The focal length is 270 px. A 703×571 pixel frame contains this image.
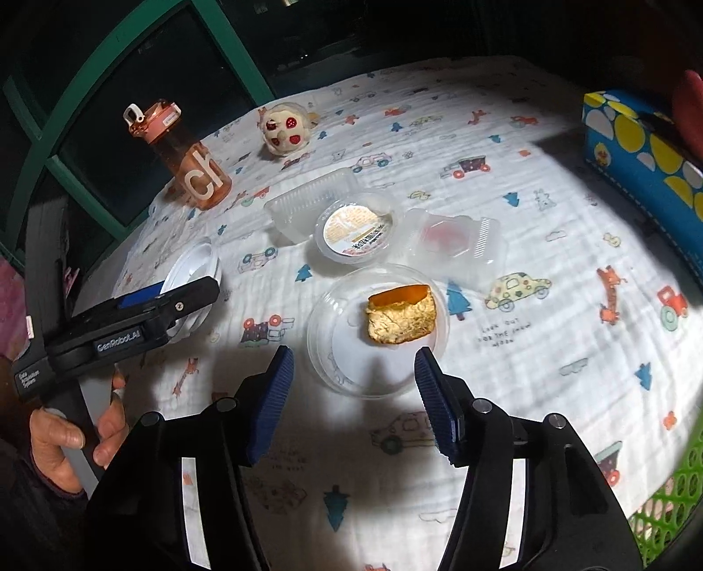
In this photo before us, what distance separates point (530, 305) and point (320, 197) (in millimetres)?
185

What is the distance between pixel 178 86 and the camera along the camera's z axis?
393 mm

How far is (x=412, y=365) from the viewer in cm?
16.4

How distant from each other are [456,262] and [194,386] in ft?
0.848

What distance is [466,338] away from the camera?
160 mm

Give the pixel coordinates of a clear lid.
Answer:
[378, 330]

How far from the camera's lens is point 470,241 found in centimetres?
19.8

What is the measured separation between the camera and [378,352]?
17.7cm

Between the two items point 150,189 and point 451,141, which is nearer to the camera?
point 451,141

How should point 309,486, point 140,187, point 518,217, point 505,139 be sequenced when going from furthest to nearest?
1. point 140,187
2. point 505,139
3. point 518,217
4. point 309,486

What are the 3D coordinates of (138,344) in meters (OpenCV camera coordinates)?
(-0.108, 0.030, 0.102)

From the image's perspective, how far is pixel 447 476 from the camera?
4.58 inches

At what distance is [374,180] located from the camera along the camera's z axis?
11.06 inches

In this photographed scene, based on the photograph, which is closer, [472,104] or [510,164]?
[510,164]

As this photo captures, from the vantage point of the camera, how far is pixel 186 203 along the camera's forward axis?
47.5cm

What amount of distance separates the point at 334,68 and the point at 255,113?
0.663ft

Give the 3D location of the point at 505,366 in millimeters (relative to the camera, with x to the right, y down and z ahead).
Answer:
(91, 50, 140)

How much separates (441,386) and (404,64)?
26.06 inches
